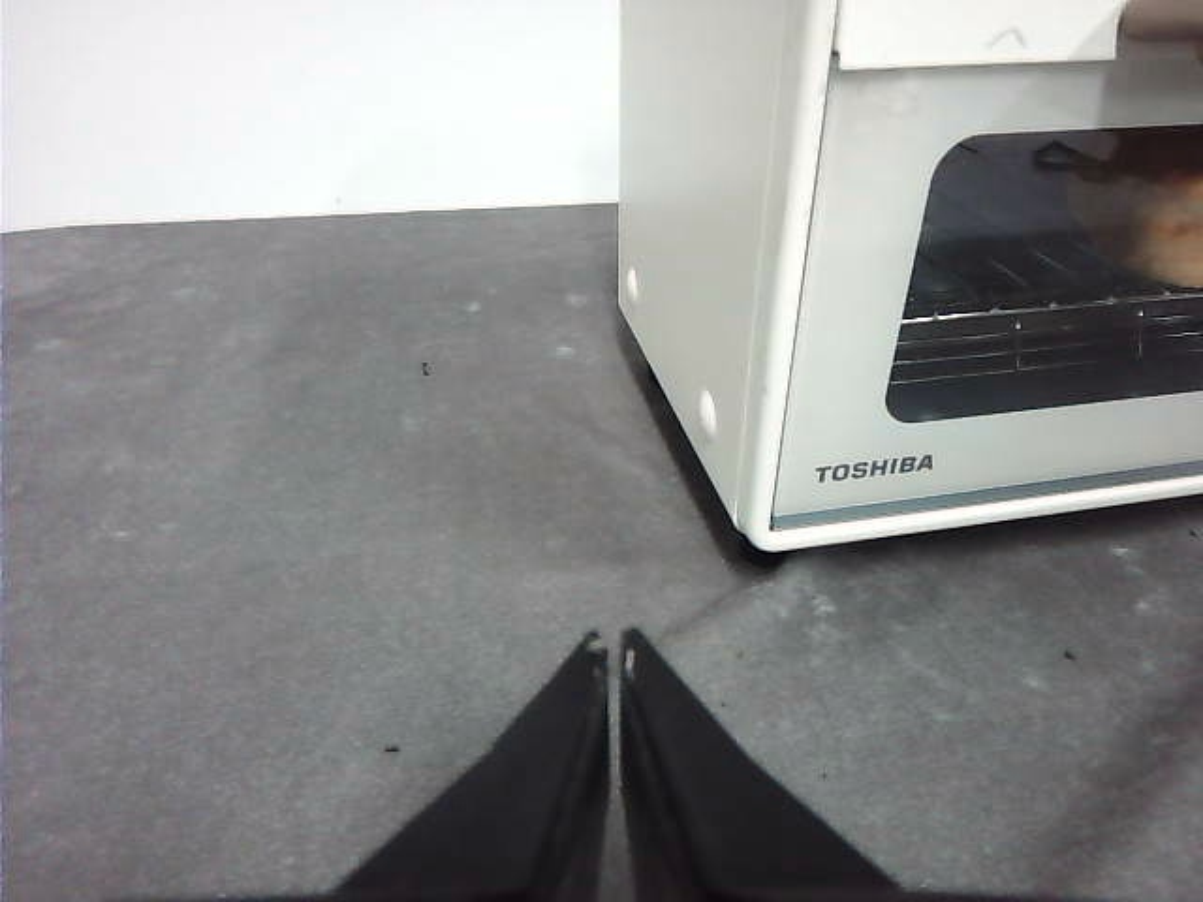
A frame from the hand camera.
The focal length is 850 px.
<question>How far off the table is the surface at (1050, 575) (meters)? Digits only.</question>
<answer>0.000</answer>
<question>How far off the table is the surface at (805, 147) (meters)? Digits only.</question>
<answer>0.156</answer>
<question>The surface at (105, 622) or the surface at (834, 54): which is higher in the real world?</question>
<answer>surface at (834, 54)</answer>
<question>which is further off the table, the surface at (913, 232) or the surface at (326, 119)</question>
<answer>surface at (913, 232)</answer>
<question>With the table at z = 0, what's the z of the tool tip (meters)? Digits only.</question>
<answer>0.113</answer>
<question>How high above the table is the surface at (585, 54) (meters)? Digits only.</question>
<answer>0.113</answer>
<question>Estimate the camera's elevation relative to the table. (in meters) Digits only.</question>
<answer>0.208</answer>
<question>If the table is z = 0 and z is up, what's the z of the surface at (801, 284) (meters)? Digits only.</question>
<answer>0.119</answer>
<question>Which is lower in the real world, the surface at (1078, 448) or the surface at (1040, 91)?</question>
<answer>surface at (1078, 448)</answer>
